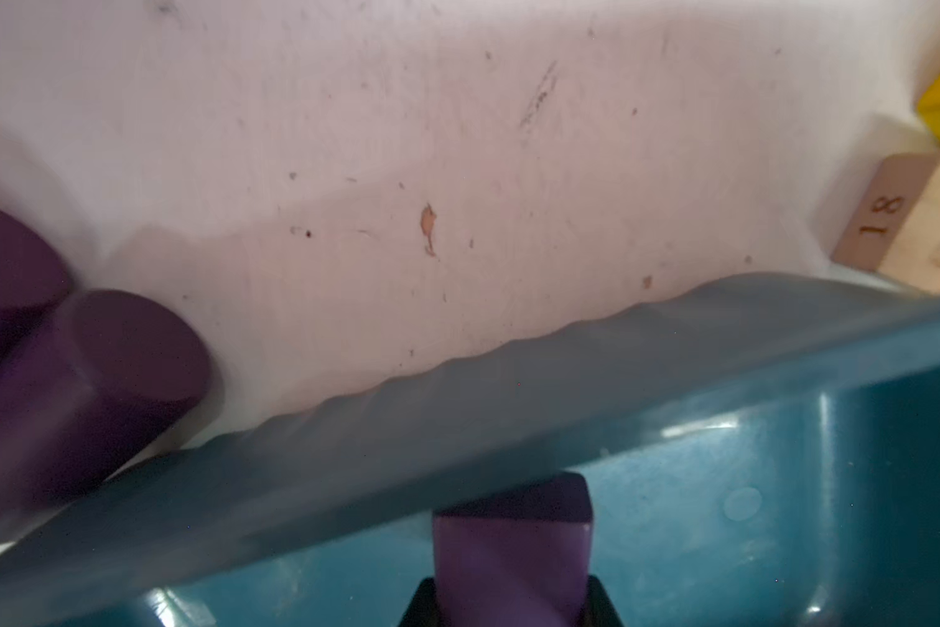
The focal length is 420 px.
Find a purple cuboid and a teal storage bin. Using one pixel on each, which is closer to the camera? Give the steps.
Purple cuboid: pixel (510, 540), depth ≈ 7.7 cm
Teal storage bin: pixel (830, 447), depth ≈ 12.5 cm
Depths: 7.7 < 12.5
Closer: purple cuboid
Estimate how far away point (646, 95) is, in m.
0.091
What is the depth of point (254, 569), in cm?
13.4
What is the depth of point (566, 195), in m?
0.098
